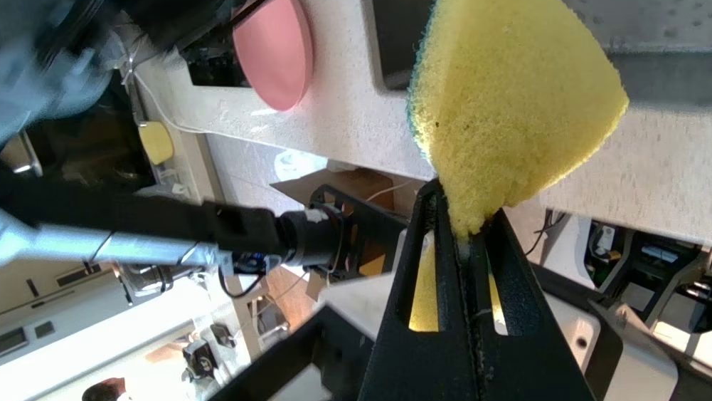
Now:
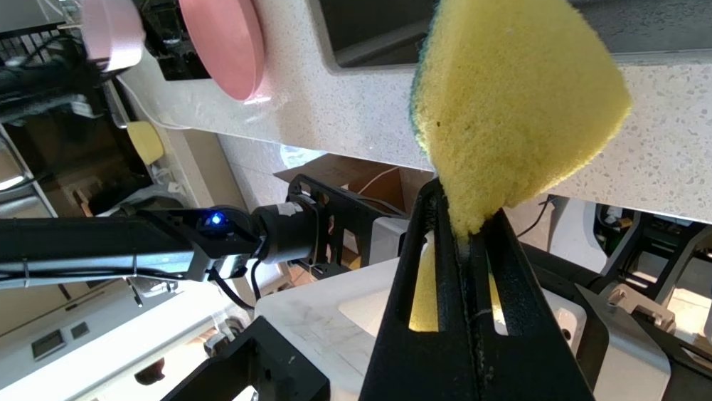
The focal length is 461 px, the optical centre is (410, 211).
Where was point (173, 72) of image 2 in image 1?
[199, 77]
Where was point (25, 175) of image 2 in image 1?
[32, 164]
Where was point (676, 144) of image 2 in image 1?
[701, 180]
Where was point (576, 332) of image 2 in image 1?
[591, 340]
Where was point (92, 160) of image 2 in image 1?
[100, 155]
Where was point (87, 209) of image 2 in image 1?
hidden
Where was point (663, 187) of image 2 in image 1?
[686, 215]
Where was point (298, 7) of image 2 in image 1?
[355, 33]
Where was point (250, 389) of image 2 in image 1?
[311, 371]
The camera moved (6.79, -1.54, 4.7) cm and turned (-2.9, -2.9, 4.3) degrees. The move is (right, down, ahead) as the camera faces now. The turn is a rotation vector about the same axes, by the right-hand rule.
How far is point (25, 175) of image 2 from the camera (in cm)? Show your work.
Same point in image 1: (32, 164)
Lens distortion: small
Corrected for the turn = (32, 164) rotated by (2.9, 2.9, -4.3) degrees = (65, 169)
Shift in x = 65 - 25 = 40 px
Pixels from centre = 65 - 410 = -345 px
Depth = (focal length * move right - pixels from centre * move ahead) / shift = (461 * 6.79 - (-345) * 4.7) / 40 = (3130.19 - (-1621.5)) / 40 = 4751.69 / 40 = 118.8 cm
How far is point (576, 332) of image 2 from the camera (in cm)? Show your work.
Same point in image 1: (591, 340)
Lens distortion: small
Corrected for the turn = (591, 340) rotated by (2.9, 2.9, -4.3) degrees = (625, 303)
Shift in x = 625 - 576 = 49 px
Pixels from centre = 625 - 410 = 215 px
Depth = (focal length * move right - pixels from centre * move ahead) / shift = (461 * 6.79 - 215 * 4.7) / 49 = (3130.19 - 1010.5) / 49 = 2119.69 / 49 = 43.3 cm
